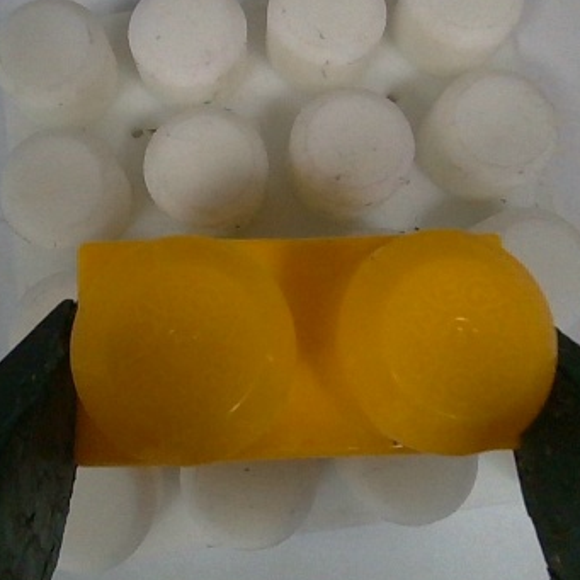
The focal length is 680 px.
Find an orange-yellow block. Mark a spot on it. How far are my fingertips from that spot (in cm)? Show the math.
Where the fingertips would meet: pixel (293, 327), depth ≈ 10.2 cm
Orange-yellow block: pixel (352, 346), depth ≈ 7.8 cm
Forward = object depth - fingertip depth = 7.8 - 10.2 = -2.4 cm
Right of the fingertips ≈ 0.4 cm
Down from the fingertips ≈ -0.2 cm
Total distance = sqrt(forward^2 + right^2 + down^2) = sqrt((-2.4)^2 + 0.4^2 + (-0.2)^2) = 2.4 cm
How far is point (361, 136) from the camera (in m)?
0.142
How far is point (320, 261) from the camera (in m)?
0.093
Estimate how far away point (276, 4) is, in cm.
14.7
